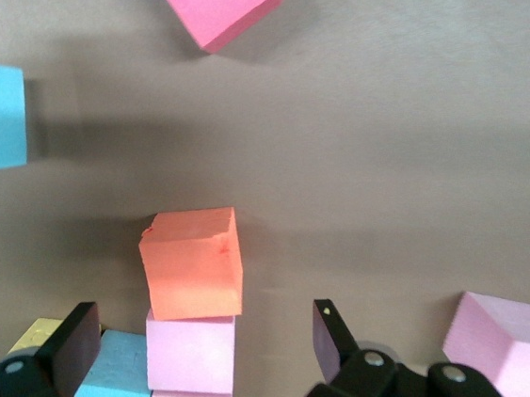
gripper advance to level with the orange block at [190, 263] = 0.07 m.
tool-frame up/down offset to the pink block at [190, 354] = Down by 0.08 m.
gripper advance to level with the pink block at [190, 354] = 0.08 m.
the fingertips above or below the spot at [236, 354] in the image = Above.
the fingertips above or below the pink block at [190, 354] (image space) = Above.
